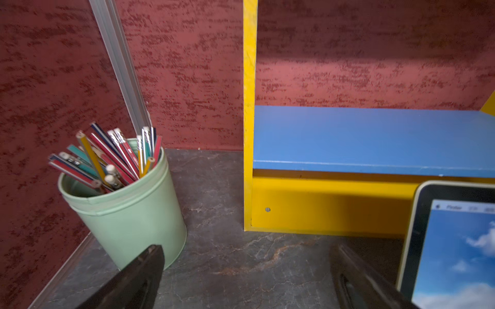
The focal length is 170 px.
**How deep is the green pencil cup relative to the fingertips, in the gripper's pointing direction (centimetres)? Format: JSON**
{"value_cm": 7.8}

